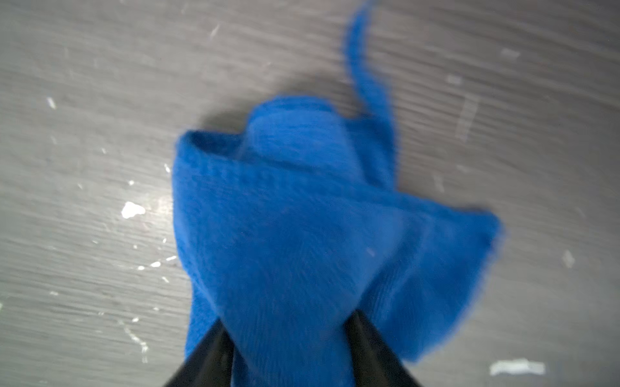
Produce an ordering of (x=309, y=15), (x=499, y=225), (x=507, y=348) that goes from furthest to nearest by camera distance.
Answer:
(x=507, y=348) → (x=499, y=225) → (x=309, y=15)

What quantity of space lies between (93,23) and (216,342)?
11.6 centimetres

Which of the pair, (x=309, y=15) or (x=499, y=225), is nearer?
(x=309, y=15)

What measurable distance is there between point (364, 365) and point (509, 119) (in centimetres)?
10.5

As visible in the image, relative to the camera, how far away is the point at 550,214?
101mm

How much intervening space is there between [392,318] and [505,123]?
9.3cm

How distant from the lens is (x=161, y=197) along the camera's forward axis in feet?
0.329

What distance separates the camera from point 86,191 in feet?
0.326

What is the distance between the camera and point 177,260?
0.110 m

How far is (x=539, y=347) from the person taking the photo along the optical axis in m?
0.124

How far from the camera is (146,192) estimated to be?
10.0 centimetres

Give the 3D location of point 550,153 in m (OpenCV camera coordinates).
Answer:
(0.106, -0.017, 0.092)

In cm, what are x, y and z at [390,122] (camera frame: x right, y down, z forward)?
(3.6, -2.8, 8.9)

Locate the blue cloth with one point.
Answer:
[302, 218]

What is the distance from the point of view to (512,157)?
0.306 feet

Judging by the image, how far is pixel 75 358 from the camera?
13.2cm

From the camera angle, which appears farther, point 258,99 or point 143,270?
point 143,270

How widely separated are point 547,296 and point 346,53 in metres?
0.153
